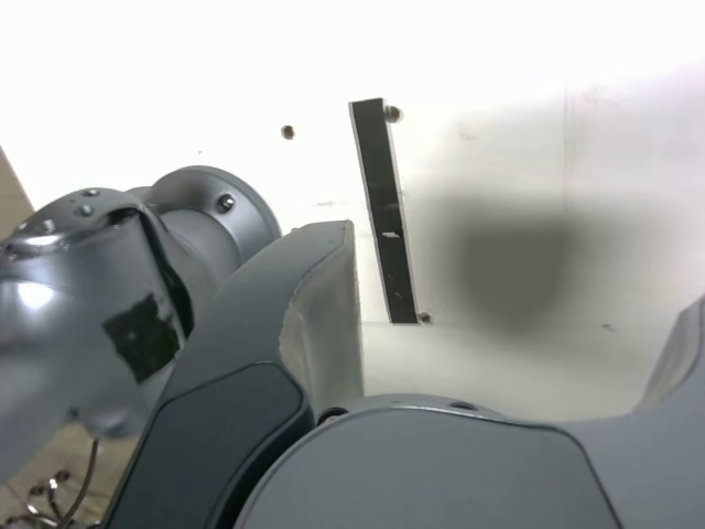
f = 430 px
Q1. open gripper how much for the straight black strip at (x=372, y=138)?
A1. about 0.8 inches

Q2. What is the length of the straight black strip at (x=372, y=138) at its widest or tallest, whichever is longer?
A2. about 5.8 inches

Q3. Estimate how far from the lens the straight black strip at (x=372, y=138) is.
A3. about 9.6 inches

